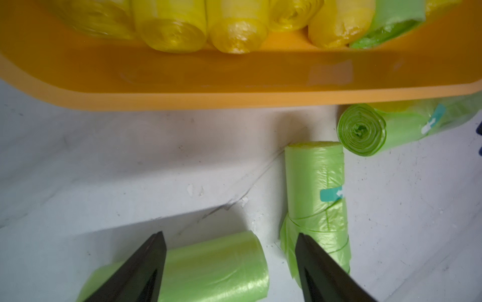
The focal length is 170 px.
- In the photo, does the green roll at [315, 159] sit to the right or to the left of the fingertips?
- right
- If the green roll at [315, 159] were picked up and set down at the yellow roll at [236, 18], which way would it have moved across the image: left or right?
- left
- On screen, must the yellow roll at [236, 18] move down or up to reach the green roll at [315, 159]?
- down
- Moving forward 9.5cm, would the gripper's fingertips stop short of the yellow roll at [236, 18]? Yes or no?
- no
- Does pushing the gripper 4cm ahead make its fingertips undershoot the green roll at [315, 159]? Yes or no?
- yes
